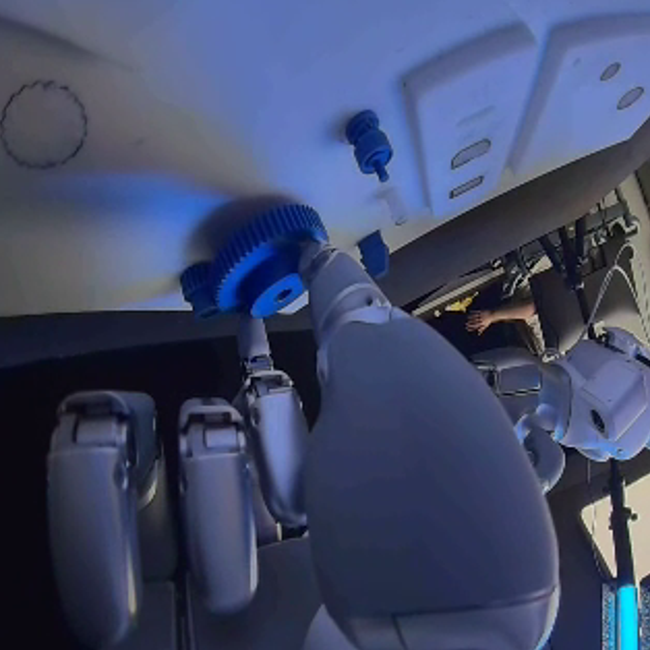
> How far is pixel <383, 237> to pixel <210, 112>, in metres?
They're about 0.172 m apart.
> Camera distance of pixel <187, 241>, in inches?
I'd say 4.8 in.
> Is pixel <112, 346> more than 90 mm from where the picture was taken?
yes
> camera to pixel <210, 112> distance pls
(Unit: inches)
2.8 in.
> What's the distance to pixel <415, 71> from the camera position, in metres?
0.085 m or so.
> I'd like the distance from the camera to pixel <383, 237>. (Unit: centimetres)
That's 22.3 cm.
